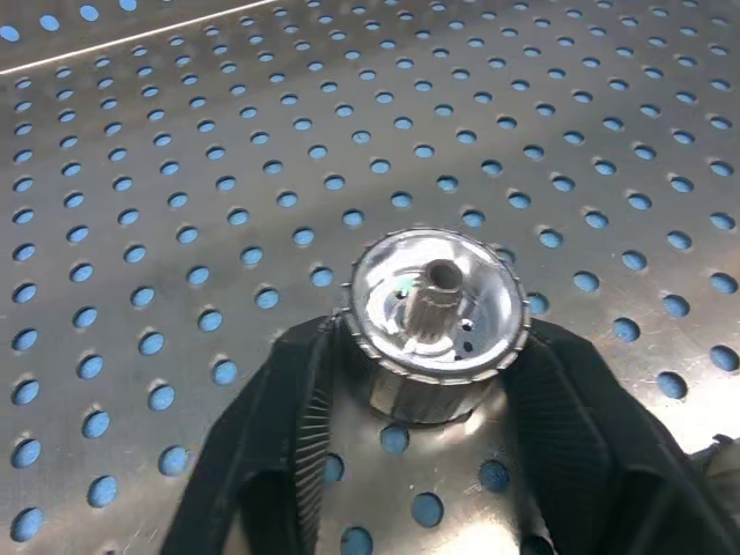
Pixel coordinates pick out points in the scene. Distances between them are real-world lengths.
Question: what is distance between point (667,227) and point (87,261)
Roughly is fine. Don't use digits.
Answer: seventeen centimetres

Question: Estimate how far from the lens point (189,320) is. Roughly is fine. Don't use digits.
Answer: twelve centimetres

Question: How far into the scene is point (113,468), counting from the camera? Roughly is fine. Don't use digits.
Answer: ten centimetres

Question: Estimate the distance between the camera and point (584,30). Roughly is fine. Don't use digits.
Answer: nineteen centimetres

Question: Can you estimate how far point (285,236) is from point (113,468)? Roughly is fine. Don't use digits.
Answer: seven centimetres

Question: I need to know: is point (667,227) nearer the camera than point (420,478) is? Write 1 for yes and 0 for no.
Answer: 0

Question: Say the depth of point (285,236). Roughly is fine. Don't use digits.
Answer: thirteen centimetres

Question: Depth reading at point (87,261)? Roughly is fine. Don't use digits.
Answer: thirteen centimetres

